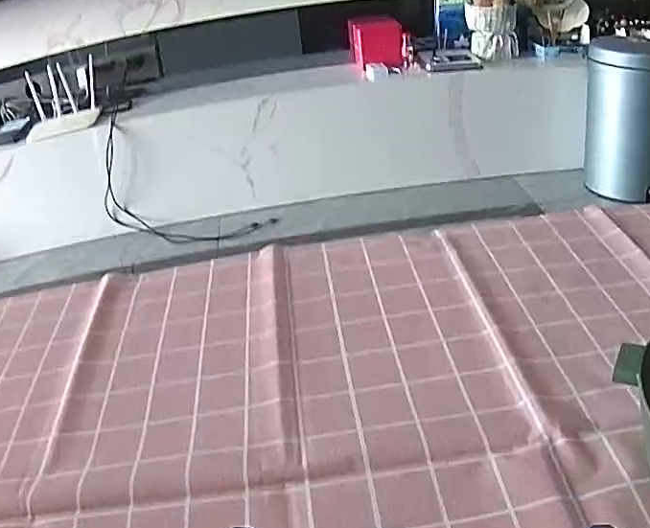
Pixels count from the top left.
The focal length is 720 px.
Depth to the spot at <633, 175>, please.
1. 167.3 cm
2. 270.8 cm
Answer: 1
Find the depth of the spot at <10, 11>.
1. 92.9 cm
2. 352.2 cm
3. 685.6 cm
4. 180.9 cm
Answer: 4
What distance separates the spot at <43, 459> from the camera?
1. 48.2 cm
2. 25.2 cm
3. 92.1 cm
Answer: 1
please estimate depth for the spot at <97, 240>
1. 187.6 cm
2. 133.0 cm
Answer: 1
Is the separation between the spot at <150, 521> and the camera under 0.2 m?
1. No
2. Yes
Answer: 1
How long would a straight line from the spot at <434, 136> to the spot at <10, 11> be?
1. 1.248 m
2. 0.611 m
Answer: 1
